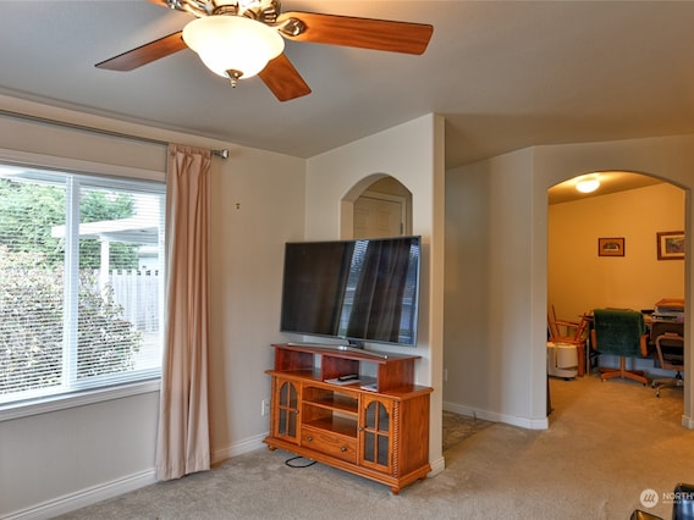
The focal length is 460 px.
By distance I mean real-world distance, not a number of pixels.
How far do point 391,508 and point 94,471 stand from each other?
1832mm

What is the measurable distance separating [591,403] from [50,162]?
5.33 meters

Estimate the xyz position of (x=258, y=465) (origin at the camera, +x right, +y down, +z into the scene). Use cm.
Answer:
(-64, 149, 330)

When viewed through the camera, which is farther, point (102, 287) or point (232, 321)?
point (232, 321)

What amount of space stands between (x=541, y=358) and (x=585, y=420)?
0.84m

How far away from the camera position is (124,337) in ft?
9.92

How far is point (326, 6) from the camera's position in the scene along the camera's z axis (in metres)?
1.80

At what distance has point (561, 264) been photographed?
7.32 m

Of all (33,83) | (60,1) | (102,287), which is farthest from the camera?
(102,287)

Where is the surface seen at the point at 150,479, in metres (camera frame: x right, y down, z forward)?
(-1.30, 1.46, 3.02)

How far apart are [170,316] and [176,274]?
29cm

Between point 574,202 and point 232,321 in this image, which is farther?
point 574,202

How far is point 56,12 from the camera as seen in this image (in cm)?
181

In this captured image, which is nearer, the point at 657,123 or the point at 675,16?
the point at 675,16

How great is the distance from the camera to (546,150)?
13.3 ft

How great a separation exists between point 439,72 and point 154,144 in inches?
76.9

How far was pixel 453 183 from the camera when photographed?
4.77m

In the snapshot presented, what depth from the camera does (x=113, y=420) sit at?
2909mm

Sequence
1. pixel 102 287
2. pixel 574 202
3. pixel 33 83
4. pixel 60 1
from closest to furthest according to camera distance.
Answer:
pixel 60 1 → pixel 33 83 → pixel 102 287 → pixel 574 202

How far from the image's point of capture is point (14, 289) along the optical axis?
255 centimetres

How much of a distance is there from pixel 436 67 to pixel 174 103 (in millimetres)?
1571

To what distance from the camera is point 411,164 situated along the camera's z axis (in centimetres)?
325

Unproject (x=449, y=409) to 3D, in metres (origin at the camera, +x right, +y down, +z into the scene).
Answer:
(1.02, 1.50, 4.62)
